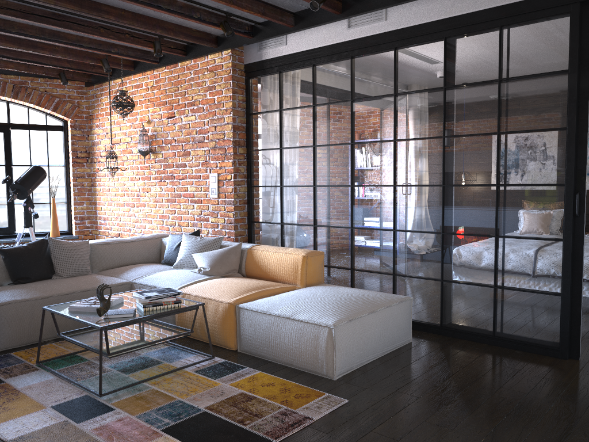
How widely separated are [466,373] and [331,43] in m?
2.97

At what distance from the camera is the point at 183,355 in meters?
3.61

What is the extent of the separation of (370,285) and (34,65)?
4.97 m

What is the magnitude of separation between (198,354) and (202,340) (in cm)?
31

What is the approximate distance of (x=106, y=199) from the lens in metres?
6.93

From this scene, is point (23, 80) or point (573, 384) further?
point (23, 80)

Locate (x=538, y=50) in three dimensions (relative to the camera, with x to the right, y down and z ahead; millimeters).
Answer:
(1661, -1181, 3478)

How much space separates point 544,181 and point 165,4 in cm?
319

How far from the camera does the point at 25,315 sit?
3843mm

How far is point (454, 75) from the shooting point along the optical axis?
152 inches

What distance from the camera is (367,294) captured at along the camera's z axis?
378 centimetres

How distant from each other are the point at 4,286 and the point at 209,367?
2.06m

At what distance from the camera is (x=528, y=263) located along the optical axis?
3.61 m

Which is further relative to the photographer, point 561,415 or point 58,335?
point 58,335

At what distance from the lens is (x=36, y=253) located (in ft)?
14.5

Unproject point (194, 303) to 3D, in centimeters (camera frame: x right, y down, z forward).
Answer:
(-68, 54, 349)

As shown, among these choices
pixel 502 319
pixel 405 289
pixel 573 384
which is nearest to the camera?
pixel 573 384

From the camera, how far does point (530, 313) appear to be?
11.9 feet

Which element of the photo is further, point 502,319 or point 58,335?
point 502,319

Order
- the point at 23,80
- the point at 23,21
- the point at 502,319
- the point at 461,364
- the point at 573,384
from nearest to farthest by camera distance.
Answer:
the point at 573,384 → the point at 461,364 → the point at 502,319 → the point at 23,21 → the point at 23,80

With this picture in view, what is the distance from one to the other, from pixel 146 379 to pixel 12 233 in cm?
485

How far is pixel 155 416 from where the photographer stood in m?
2.66

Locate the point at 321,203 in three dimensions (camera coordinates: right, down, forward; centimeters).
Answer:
(26, -20, 478)
